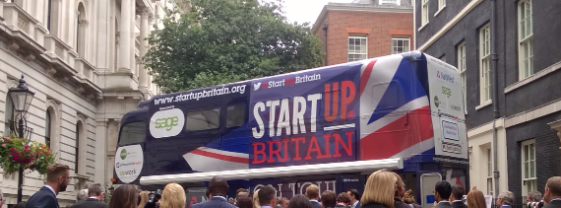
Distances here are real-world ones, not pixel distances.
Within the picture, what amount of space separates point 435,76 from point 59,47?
21429mm

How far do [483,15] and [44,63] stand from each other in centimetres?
1715

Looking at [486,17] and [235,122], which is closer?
[235,122]

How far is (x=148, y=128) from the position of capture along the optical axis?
64.9 ft

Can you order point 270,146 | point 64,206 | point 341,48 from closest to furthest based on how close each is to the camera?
point 270,146 → point 64,206 → point 341,48

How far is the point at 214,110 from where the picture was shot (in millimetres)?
18092

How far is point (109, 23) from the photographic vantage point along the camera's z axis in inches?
1579

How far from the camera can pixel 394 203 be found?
6579 millimetres

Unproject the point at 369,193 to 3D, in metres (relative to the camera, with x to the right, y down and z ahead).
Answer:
(0.73, 0.74, 6.52)

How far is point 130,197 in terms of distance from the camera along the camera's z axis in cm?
737

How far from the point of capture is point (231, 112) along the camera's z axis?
694 inches

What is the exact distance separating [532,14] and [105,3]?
1021 inches

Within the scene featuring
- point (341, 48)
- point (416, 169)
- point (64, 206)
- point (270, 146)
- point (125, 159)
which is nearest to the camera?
point (416, 169)

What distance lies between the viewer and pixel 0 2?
25.4 meters

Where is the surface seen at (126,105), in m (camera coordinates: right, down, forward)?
(-7.69, 0.10, 40.07)

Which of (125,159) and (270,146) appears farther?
(125,159)

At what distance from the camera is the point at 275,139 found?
16465mm

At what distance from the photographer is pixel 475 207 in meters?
8.65

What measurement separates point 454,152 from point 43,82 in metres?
20.1

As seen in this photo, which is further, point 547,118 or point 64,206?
point 64,206

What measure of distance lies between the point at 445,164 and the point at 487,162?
25.1 feet

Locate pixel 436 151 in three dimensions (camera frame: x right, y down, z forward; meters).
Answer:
(2.83, 0.86, 14.28)

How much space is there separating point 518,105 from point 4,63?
16397mm
